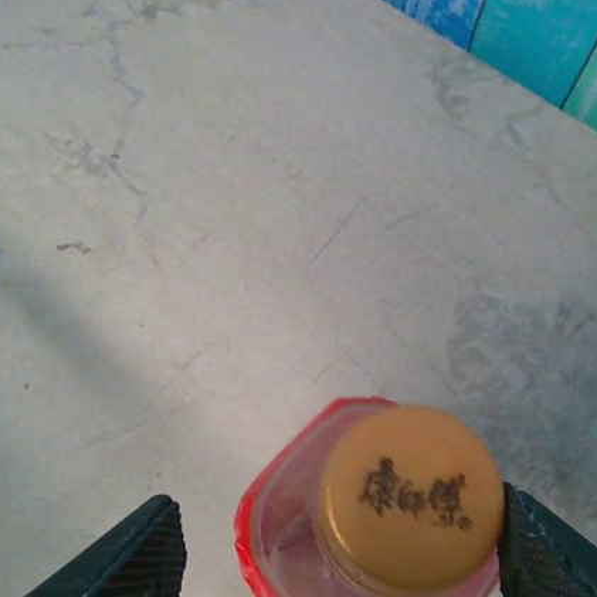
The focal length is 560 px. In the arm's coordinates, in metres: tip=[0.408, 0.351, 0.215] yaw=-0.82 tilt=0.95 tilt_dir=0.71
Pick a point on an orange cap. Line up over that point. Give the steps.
Orange cap: pixel (407, 495)
Spot straight below the gripper: (337, 522)
Gap right in the image ≈ 0.011 m
Gap up in the image ≈ 0.002 m
Image right, in the arm's axes = (cos(yaw), sin(yaw)) = (cos(-0.82), sin(-0.82)) = (0.682, -0.731)
Image up, in the arm's axes = (-sin(yaw), cos(yaw)) = (0.731, 0.682)
Move = gap right · image right + gap up · image up = 0.011 · (0.682, -0.731) + 0.002 · (0.731, 0.682) = (0.009, -0.007) m
Target = tip + move = (0.408, 0.351) + (0.009, -0.007) = (0.417, 0.344) m
Distance to move = √(0.009² + (-0.007)²) = 0.011 m
Lined up already (within 0.02 m)? 0.011 < 0.02, so yes
